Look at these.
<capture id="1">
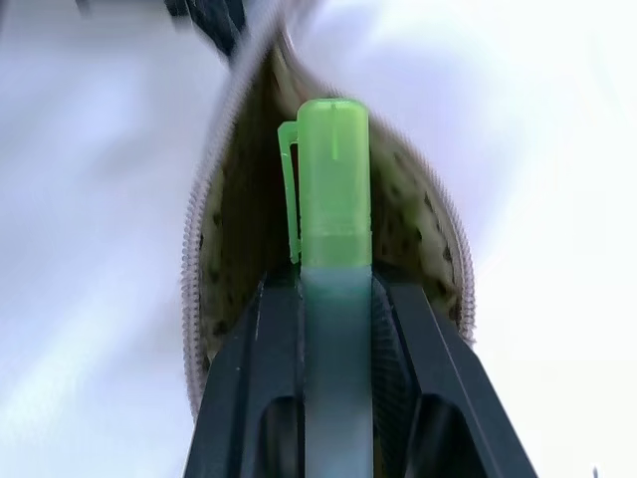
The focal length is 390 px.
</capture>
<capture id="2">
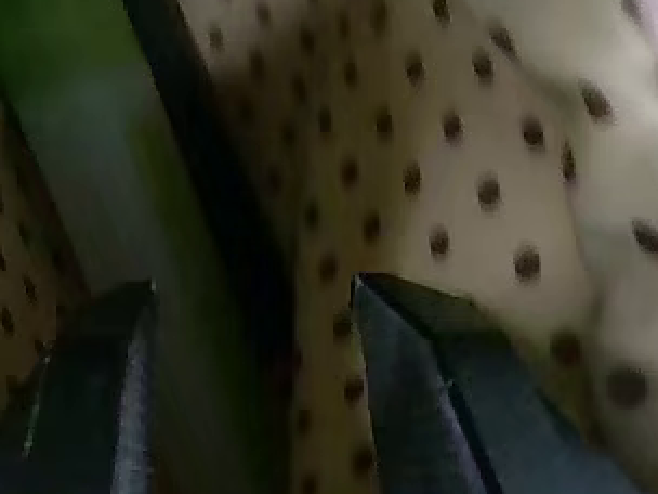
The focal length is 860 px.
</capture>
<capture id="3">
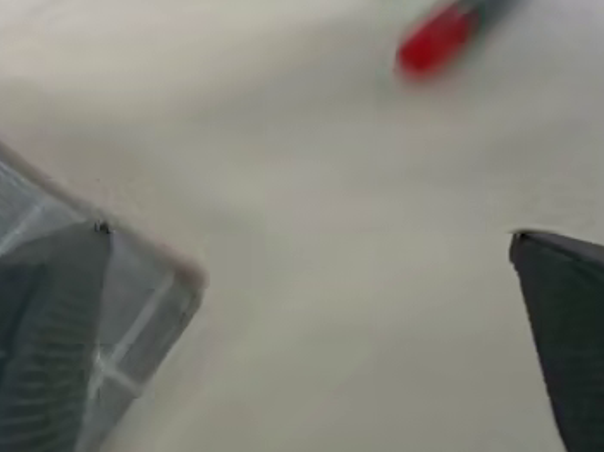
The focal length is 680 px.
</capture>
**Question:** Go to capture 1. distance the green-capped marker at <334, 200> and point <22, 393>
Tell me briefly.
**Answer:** My estimate is 17.9 centimetres.

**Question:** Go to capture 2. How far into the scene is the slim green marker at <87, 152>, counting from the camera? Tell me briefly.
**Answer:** Depth: 12.8 centimetres.

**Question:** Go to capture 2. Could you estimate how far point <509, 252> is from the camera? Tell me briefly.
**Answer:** Estimated at 9.3 centimetres.

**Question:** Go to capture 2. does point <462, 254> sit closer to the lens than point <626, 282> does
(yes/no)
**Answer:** no

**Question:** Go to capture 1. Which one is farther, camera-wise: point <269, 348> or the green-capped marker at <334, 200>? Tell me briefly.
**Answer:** The farther one is the green-capped marker at <334, 200>.

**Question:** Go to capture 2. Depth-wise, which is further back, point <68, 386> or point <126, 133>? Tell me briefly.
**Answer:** I think point <126, 133>.

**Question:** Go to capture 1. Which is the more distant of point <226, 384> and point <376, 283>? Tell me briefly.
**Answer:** Point <376, 283>, by depth.

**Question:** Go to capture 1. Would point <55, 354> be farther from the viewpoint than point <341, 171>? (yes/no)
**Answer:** yes

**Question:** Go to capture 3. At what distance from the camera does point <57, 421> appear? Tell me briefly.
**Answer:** I'd say 7.4 centimetres.

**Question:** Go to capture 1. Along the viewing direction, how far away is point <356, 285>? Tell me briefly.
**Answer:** Looks like 8.3 centimetres.

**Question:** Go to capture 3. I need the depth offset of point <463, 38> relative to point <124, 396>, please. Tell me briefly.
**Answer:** Point <463, 38> is farther by 12.2 centimetres.

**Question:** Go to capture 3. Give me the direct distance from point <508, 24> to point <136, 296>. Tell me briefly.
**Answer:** The distance is about 20.8 centimetres.

